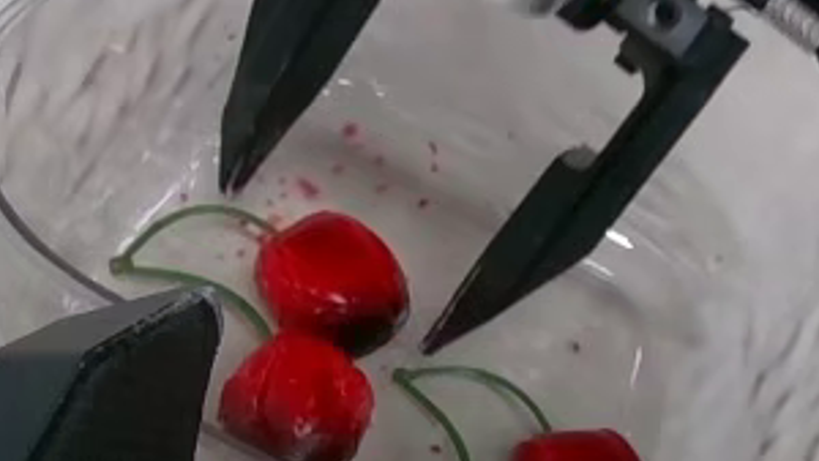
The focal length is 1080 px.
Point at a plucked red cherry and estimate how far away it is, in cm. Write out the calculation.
Position in the image: (296, 399)
Edges: (240, 368), (364, 432)
Size in pixels = √((364 - 240)² + (432 - 368)²) = 140 px
True size ≈ 2.6 cm
Depth = focal length × true size / size in pixels = 1080 × 2.6 / 140 = 20.1 cm
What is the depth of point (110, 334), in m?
0.081
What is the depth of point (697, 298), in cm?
26.9
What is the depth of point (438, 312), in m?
0.239
